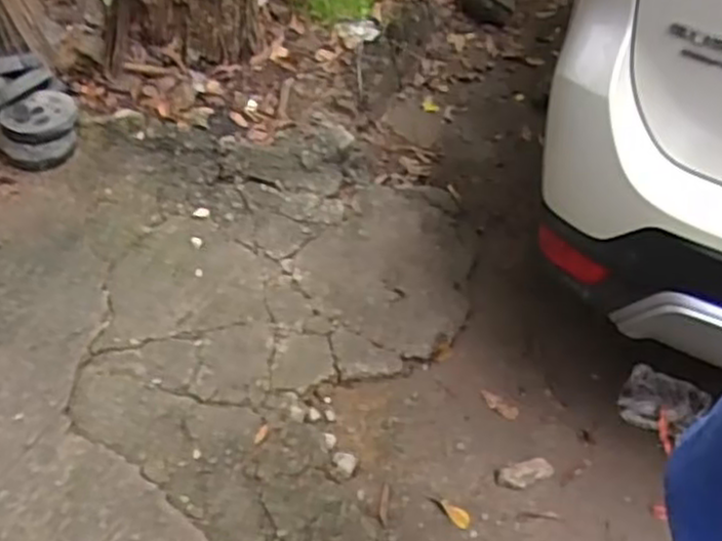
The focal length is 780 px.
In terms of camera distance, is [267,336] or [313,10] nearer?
[267,336]

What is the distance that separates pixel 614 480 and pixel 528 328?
0.443m

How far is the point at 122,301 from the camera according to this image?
1.623m

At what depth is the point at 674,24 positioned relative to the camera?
1007mm

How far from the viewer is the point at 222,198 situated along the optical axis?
1909 millimetres

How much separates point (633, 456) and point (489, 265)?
626 mm

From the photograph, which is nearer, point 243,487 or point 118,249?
point 243,487

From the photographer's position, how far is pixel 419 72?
2632mm

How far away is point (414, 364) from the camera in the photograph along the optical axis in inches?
68.37

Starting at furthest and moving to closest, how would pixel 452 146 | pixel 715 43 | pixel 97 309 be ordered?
1. pixel 452 146
2. pixel 97 309
3. pixel 715 43

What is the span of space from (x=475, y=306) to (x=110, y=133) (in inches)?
39.07

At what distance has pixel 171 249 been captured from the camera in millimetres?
1762

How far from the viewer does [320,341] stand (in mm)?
1706

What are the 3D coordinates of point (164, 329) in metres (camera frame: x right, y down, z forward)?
(-0.404, 0.121, 1.614)

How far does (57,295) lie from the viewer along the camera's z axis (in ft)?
5.234

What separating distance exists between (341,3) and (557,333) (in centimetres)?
130.2

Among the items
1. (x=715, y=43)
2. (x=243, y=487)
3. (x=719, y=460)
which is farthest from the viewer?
(x=243, y=487)

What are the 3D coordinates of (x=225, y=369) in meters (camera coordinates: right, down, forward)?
(-0.277, 0.202, 1.595)

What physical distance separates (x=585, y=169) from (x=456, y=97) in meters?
1.465

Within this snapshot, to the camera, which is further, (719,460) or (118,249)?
(118,249)

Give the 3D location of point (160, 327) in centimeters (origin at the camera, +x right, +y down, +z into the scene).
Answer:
(-41.2, 11.7, 161.5)

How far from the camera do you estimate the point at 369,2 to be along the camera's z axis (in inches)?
102.44

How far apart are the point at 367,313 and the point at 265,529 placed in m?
0.594
